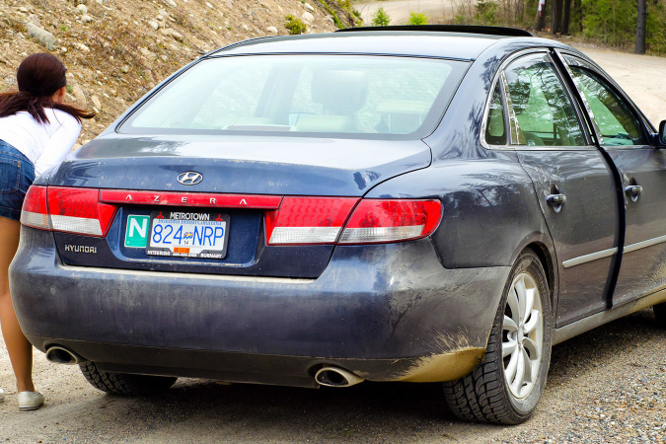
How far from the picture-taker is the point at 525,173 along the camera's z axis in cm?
406

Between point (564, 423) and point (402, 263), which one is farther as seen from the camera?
point (564, 423)

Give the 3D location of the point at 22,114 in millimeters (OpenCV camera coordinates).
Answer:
(-1430, -493, 4491)

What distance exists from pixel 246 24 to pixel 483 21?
34146 millimetres

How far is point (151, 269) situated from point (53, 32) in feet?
40.4

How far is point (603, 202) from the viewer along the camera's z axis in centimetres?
470

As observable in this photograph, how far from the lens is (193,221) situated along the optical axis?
11.6ft

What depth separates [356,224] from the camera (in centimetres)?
336

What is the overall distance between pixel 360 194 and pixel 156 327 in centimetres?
89

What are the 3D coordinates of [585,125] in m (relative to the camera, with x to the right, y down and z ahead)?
(1.28, -0.49, 4.92)

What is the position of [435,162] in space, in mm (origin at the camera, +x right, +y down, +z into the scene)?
(385, -224, 3639)

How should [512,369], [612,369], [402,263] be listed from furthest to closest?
[612,369]
[512,369]
[402,263]

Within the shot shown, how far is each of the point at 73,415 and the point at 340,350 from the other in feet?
5.09

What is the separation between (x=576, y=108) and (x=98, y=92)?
10.6 meters

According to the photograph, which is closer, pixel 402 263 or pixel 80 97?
pixel 402 263

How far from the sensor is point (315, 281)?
133 inches

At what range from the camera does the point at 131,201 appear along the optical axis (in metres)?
3.59

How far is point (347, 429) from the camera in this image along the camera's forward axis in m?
4.09

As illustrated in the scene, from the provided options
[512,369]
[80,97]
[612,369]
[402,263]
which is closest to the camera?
[402,263]

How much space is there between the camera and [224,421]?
13.8 ft

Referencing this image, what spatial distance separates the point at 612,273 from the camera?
4.87 meters

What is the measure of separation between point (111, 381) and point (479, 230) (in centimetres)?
195

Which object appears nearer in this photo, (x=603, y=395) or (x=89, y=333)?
(x=89, y=333)
